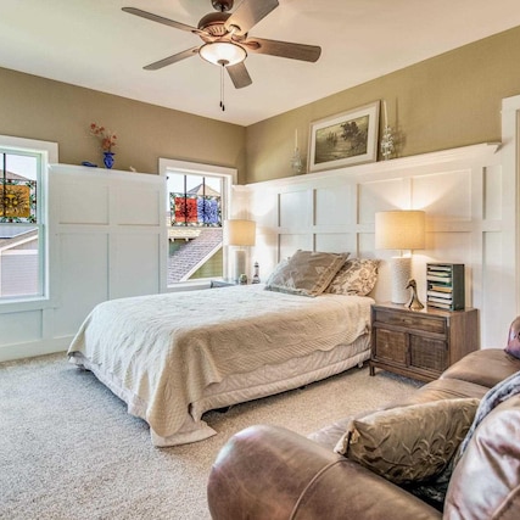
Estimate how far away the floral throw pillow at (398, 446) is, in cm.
88.6
